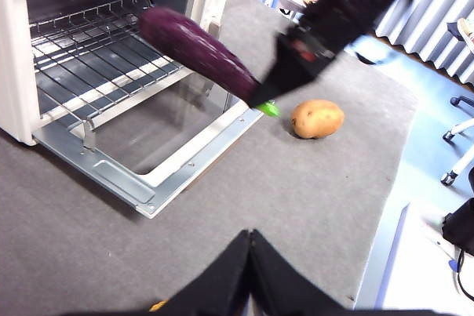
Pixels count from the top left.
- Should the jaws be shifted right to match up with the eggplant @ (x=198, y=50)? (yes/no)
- No.
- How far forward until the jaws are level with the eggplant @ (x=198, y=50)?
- Still 26 centimetres.
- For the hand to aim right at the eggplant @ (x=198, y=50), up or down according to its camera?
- Go up.
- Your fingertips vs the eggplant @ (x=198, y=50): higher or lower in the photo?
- In the photo, the fingertips appear lower than the eggplant @ (x=198, y=50).
